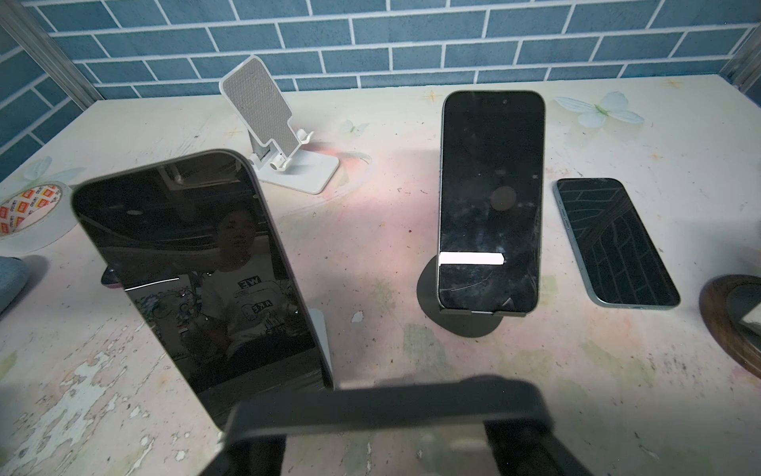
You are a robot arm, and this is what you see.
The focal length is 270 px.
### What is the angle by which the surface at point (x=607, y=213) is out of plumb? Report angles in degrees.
87

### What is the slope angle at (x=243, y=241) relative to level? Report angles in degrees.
58

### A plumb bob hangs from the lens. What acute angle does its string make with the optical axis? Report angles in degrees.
38

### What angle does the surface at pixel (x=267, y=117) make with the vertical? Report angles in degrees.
16

